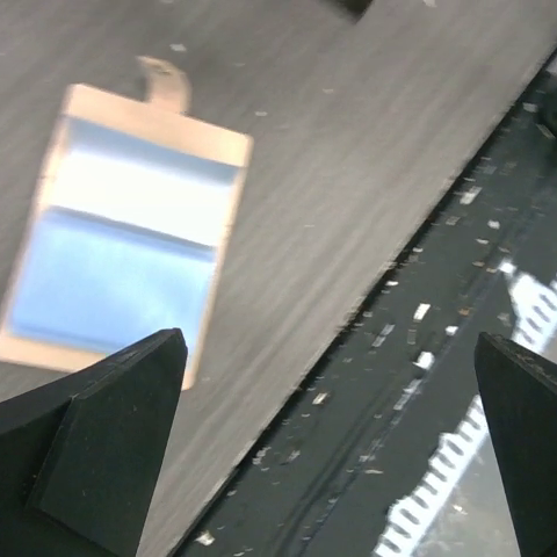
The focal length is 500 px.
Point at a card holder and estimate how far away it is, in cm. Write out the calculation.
Location: (124, 250)
Opposite edges: (34, 199), (225, 246)
Apparent span = sqrt((225 - 34)^2 + (246 - 199)^2) = 197 px
Real span ≈ 10.6 cm
Distance from the camera = focal length * real span / apparent span = 500 * 10.6 / 197 = 26.9 cm
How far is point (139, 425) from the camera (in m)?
0.12
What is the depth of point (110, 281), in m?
0.28
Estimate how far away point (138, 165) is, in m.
0.29
